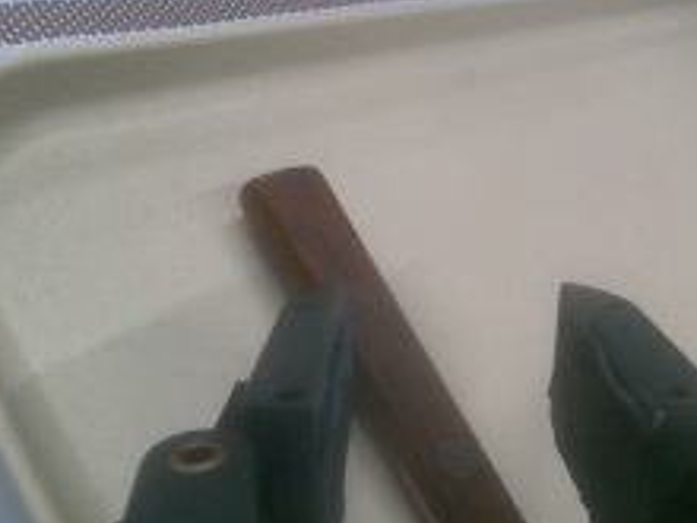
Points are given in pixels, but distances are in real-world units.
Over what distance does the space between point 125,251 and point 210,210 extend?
0.062ft

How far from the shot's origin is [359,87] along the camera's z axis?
17.2 cm

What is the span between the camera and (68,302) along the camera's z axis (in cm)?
11.4

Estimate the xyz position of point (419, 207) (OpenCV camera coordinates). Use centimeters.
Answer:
(1.6, -1.2, 15.7)

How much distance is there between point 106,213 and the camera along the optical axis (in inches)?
4.97

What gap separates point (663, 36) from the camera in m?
0.26

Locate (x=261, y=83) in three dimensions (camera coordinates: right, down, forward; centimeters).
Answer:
(-1.9, -4.0, 15.8)

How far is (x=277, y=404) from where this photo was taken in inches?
2.84

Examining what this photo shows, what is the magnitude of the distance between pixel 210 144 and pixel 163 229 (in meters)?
0.02

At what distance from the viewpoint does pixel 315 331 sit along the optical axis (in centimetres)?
8.7

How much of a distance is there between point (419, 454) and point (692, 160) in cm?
15.7

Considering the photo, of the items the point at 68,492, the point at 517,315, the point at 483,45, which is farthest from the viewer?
the point at 483,45

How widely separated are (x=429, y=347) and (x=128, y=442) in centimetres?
5.9

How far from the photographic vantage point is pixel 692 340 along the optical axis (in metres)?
0.17

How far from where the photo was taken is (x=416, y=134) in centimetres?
17.0

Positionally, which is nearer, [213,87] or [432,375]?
[432,375]

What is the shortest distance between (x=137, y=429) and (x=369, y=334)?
0.04 m

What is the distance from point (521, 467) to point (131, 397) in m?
0.07

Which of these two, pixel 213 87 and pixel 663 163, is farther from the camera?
pixel 663 163

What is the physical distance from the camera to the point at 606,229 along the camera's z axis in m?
0.18

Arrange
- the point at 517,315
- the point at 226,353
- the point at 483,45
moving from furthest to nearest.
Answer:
the point at 483,45
the point at 517,315
the point at 226,353

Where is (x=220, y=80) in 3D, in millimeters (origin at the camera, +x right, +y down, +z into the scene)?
(-27, -39, 153)
